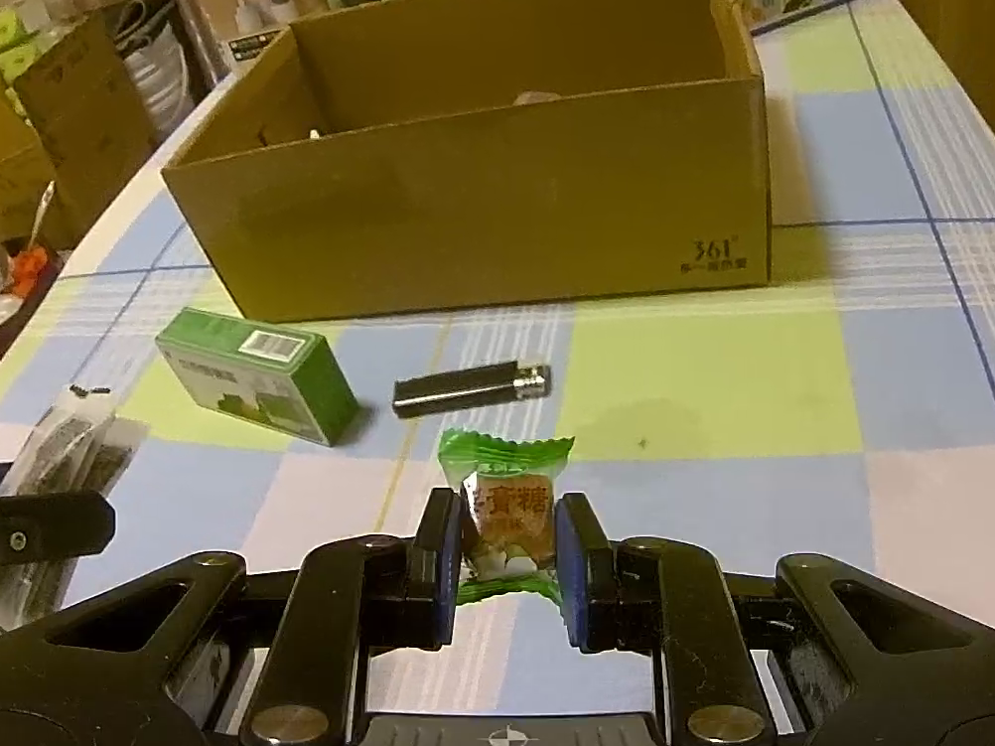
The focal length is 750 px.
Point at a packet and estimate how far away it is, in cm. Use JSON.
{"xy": [66, 448], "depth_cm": 19.3}
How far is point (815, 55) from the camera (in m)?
0.585
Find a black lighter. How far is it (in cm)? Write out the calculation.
Location: (473, 388)
Edges: (391, 400), (551, 375)
Span in the image = √((551 − 391)² + (400 − 375)²) = 162 px
Actual span ≈ 8.5 cm
Depth = focal length × actual span / span in the image = 750 × 8.5 / 162 = 39.4 cm
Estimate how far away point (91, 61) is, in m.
1.293
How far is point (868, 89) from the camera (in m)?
0.525
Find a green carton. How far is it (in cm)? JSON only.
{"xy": [255, 375], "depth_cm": 36.7}
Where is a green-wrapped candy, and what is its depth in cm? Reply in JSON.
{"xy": [506, 508], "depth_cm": 13.9}
